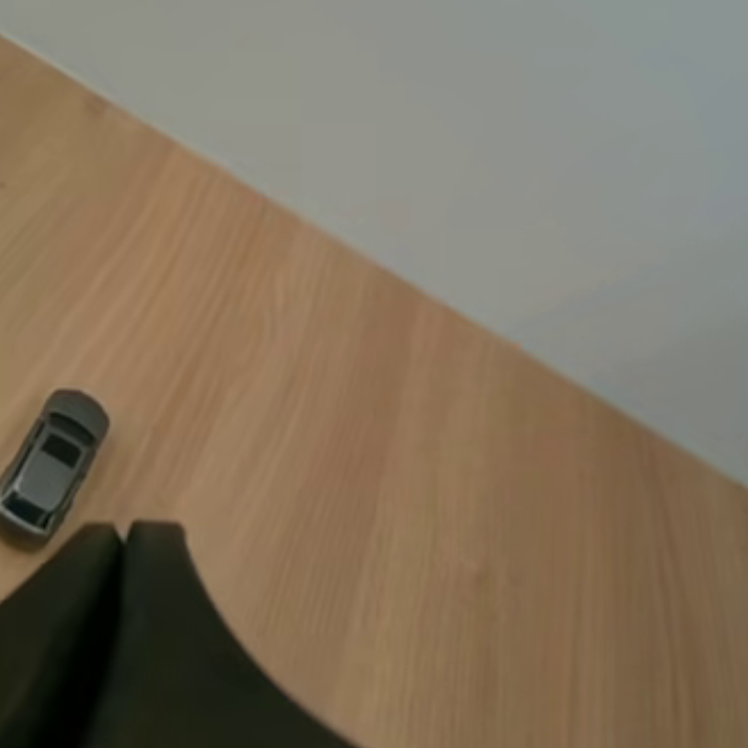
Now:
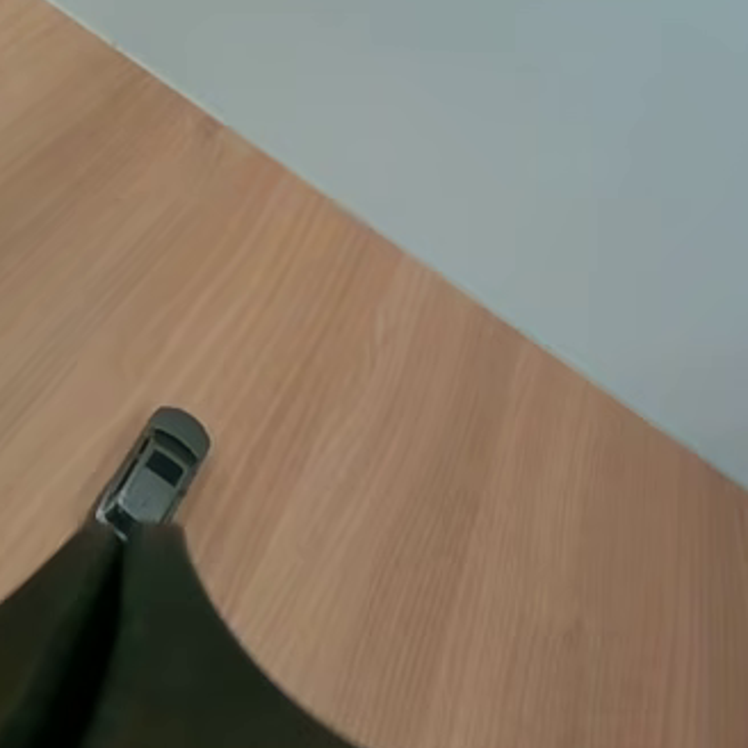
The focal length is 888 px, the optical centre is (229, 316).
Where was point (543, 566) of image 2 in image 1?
[451, 517]
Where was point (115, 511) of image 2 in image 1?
[12, 499]
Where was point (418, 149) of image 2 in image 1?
[305, 115]
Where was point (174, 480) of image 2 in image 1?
[72, 461]
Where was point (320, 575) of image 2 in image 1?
[229, 545]
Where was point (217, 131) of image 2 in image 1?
[105, 109]
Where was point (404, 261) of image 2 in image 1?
[301, 228]
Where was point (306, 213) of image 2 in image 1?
[200, 186]
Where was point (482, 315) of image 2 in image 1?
[381, 277]
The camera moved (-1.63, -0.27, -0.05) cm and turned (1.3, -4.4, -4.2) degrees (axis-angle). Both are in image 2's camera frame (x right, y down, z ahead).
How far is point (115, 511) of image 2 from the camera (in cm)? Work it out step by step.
Same point in image 1: (12, 499)
Lens distortion: small
With the camera's turn undone = (12, 499) rotated by (-1.3, 4.4, 4.2) degrees = (69, 503)
Shift in x = 69 - 115 = -46 px
Pixels from centre = 69 - 229 = -160 px
Depth = (focal length * move right - pixels from centre * move ahead) / shift = (888 * (-1.63) - (-160) * (-0.05)) / (-46) = (-1447.44 - 8) / (-46) = -1455.44 / (-46) = 31.6 cm
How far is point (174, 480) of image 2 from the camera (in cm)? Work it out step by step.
Same point in image 1: (72, 461)
Lens distortion: small
With the camera's turn undone = (72, 461) rotated by (-1.3, 4.4, 4.2) degrees = (130, 471)
Shift in x = 130 - 174 = -44 px
Pixels from centre = 130 - 229 = -99 px
Depth = (focal length * move right - pixels from centre * move ahead) / shift = (888 * (-1.63) - (-99) * (-0.05)) / (-44) = (-1447.44 - 4.95) / (-44) = -1452.39 / (-44) = 33.0 cm
